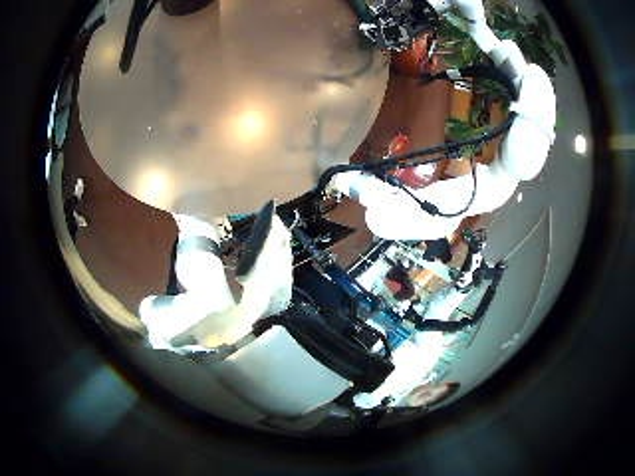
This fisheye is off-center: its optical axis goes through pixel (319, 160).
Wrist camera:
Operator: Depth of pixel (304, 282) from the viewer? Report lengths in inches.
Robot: 25.0 in.
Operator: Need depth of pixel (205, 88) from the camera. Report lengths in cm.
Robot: 20.1 cm.
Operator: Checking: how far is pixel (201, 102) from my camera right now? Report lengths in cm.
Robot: 20.4 cm.
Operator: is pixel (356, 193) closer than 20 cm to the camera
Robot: No.
